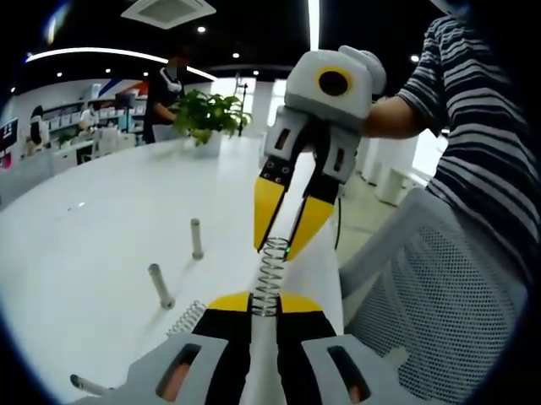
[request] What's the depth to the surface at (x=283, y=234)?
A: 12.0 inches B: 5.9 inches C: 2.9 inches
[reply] A
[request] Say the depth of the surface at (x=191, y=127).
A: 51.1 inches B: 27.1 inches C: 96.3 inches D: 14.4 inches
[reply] B
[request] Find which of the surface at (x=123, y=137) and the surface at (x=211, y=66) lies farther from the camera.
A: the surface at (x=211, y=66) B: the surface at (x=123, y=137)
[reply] A
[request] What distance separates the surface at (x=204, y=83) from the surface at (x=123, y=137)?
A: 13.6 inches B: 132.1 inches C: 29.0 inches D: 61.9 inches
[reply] B
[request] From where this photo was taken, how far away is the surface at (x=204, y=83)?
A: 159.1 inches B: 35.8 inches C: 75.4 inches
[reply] A
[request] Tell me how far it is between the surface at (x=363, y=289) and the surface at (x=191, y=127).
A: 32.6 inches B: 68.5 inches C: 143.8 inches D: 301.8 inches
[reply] A
